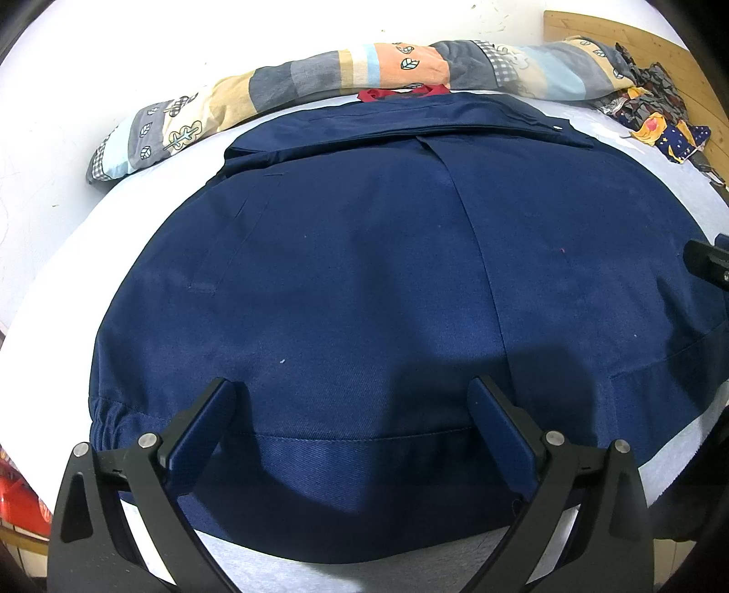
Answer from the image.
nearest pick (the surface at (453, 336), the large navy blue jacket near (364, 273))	the surface at (453, 336)
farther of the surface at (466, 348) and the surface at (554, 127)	the surface at (554, 127)
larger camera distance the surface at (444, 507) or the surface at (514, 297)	the surface at (514, 297)
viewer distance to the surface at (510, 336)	11 centimeters
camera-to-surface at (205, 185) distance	26 centimeters
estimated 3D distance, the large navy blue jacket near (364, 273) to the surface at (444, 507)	11 centimeters
